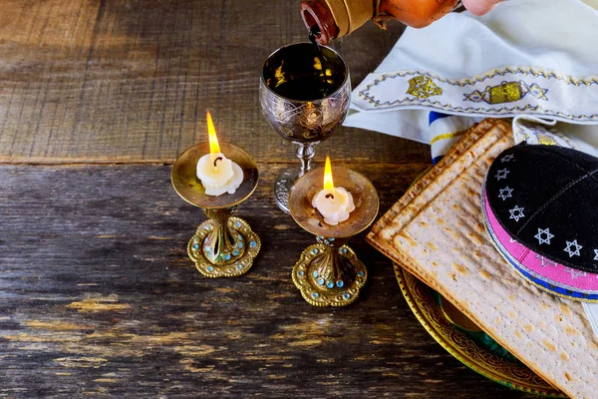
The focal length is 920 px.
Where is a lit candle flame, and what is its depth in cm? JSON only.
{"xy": [212, 136], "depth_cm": 68.6}
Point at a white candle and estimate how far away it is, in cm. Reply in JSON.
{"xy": [217, 168], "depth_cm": 67.5}
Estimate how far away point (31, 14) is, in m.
0.923
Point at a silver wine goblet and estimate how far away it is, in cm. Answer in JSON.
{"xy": [303, 102], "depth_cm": 68.0}
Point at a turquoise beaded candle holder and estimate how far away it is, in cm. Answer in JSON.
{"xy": [331, 248], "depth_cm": 71.0}
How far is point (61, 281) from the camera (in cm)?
73.0
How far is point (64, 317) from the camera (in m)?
0.712
